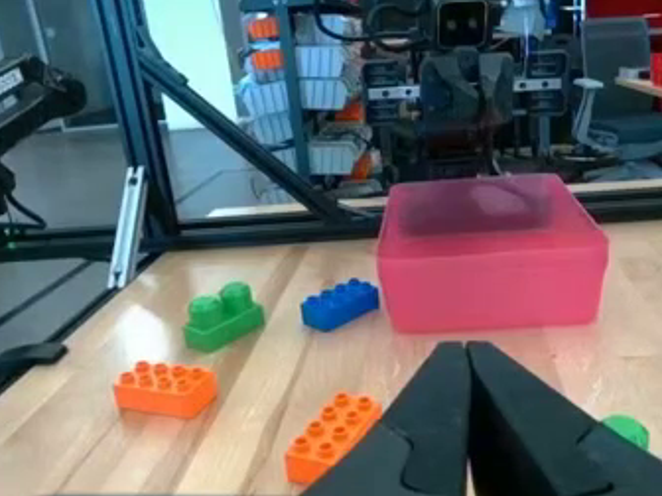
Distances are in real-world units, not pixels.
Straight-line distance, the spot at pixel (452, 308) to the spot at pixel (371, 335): 7.4 centimeters.
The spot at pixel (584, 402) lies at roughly 39.1 centimeters from the camera.
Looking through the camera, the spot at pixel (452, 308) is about 48.4 centimeters away.
